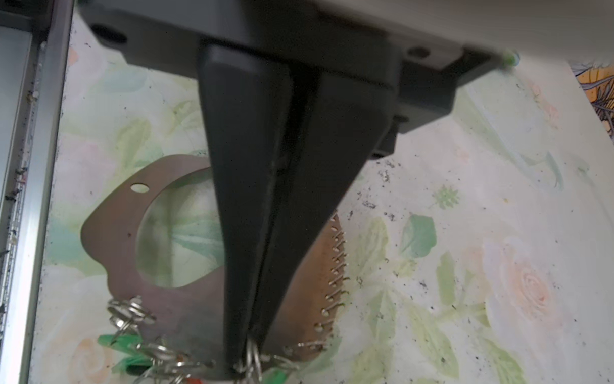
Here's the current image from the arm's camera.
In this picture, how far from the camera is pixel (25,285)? Roughly 15.4 cm.
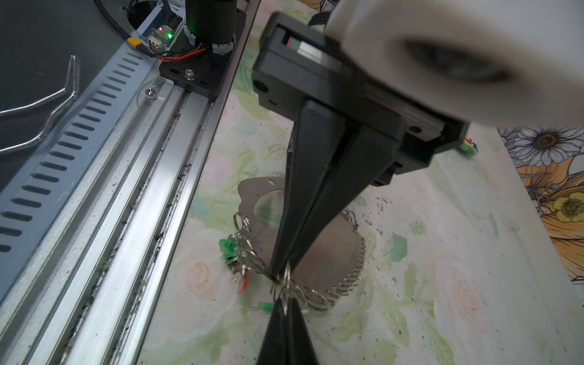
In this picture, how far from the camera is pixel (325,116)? Roughly 8.4 cm.
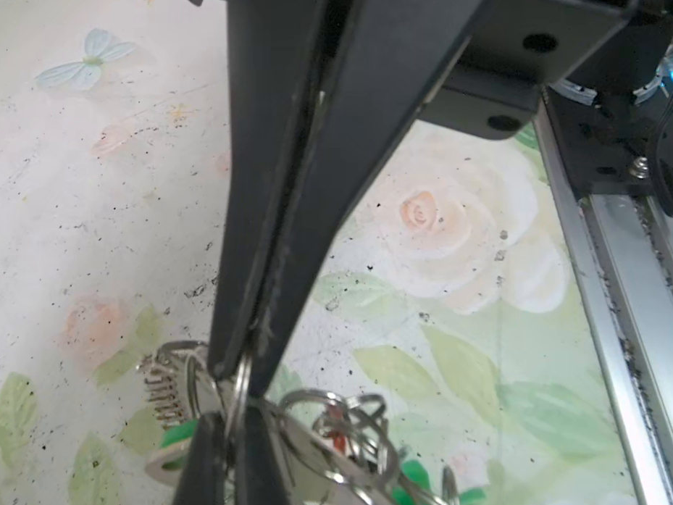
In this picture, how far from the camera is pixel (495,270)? Roughly 32.0 cm.
